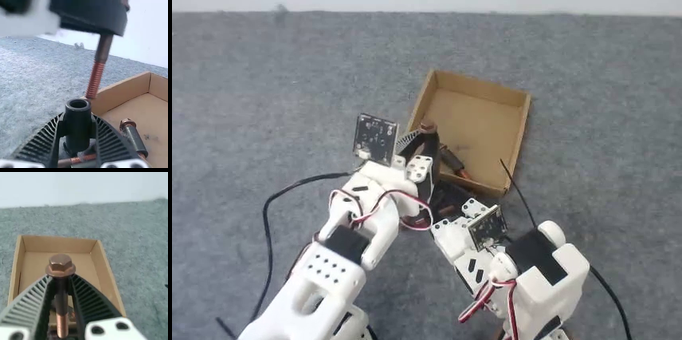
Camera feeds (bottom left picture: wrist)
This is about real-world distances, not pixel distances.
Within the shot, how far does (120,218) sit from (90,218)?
10.1 centimetres

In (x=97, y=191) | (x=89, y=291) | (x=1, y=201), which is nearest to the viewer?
(x=89, y=291)

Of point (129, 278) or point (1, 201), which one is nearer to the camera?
point (129, 278)

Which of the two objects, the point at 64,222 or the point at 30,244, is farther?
the point at 64,222

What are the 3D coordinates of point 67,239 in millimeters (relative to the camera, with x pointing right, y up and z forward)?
(-34, 33, 319)

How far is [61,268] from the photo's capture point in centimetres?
10.5

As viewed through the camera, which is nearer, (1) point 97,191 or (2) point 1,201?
(2) point 1,201

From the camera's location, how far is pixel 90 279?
11.92 inches

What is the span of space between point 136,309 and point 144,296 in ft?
0.122

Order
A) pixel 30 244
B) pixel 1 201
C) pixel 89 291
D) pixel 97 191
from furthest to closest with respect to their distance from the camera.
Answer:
pixel 97 191
pixel 1 201
pixel 30 244
pixel 89 291

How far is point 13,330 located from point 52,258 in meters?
0.052

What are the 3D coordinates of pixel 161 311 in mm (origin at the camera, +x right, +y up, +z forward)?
(130, -94, 274)

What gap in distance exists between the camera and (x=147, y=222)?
0.512 meters

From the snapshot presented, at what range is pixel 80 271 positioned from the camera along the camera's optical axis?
0.312 metres

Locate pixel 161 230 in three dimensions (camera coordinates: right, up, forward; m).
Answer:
(0.233, 0.075, 0.490)

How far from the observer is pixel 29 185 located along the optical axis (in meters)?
0.408

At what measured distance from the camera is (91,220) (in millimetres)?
457

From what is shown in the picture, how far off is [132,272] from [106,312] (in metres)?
0.263

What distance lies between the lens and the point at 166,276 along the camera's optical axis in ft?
1.127

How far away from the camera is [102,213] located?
50.0 cm

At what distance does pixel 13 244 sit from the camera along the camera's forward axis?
0.329 meters

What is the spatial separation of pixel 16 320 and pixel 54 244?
0.254m

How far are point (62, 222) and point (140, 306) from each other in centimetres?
27.8
